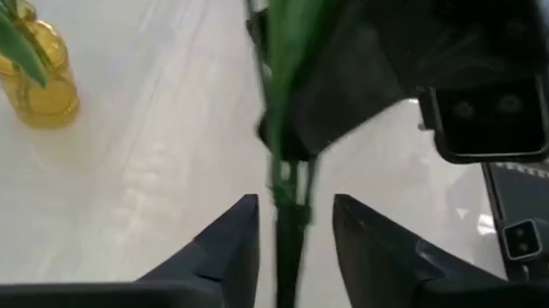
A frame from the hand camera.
Which is the more distant of the point at (185, 149) and the point at (232, 298)? Answer in JSON.
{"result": "point at (185, 149)"}
Which is the more faraway one, the point at (413, 224) or the point at (348, 242)? Answer in JSON.
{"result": "point at (413, 224)"}
Compute the depth of the point at (87, 42) in camera coordinates. Give it in millimetres. Answer in JSON.
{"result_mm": 441}
So how far away from us is the point at (166, 53) in this picture (millimetres)? Answer in JSON.
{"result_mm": 471}
I want to know how far the point at (310, 100) is from the camera. Give it in millimetres. Answer in JSON.
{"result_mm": 89}
Now find how far the point at (232, 298) is from the point at (310, 100). Give it in millimetres. Answer in JSON.
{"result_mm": 50}
